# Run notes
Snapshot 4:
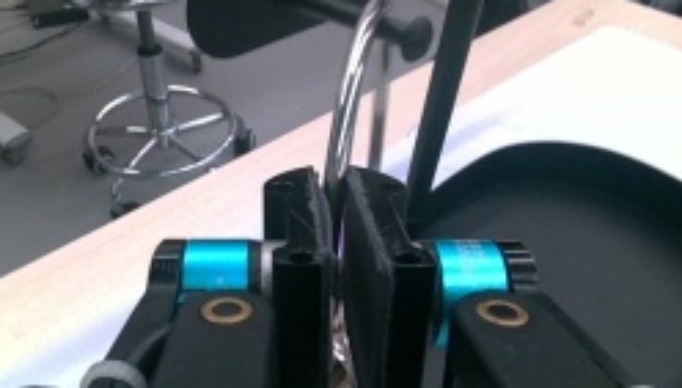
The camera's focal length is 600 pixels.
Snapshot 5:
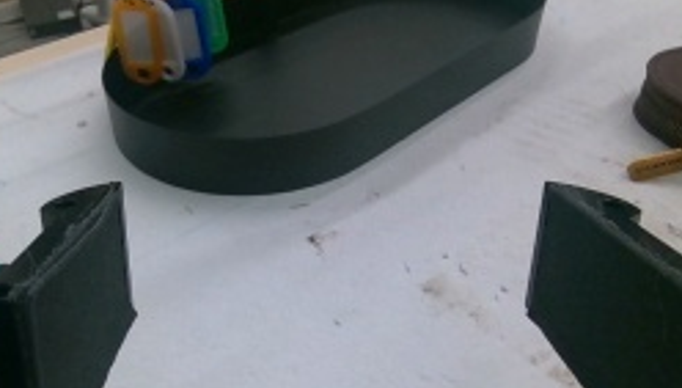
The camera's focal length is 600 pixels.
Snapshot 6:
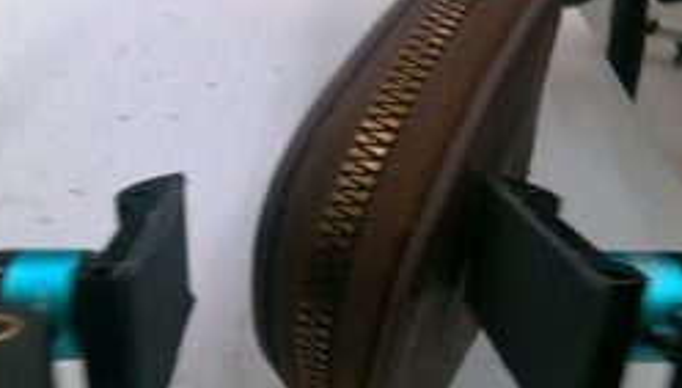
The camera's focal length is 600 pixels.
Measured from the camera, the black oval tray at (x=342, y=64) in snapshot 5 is 37.1 cm away.
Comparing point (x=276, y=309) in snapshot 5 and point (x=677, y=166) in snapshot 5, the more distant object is point (x=677, y=166) in snapshot 5.
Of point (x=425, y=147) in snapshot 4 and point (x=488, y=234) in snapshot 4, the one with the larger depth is point (x=488, y=234) in snapshot 4.
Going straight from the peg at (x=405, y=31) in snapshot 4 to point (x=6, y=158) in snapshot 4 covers 143.8 cm.
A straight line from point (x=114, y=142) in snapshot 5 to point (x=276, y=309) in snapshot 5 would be 14.3 cm long.
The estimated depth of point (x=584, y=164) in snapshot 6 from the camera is 25.2 cm.
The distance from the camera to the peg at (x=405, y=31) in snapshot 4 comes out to 10.4 cm.
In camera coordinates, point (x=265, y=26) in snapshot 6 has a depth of 28.8 cm.
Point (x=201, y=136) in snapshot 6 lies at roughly 21.6 cm from the camera.
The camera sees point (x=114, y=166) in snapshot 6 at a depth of 19.5 cm.
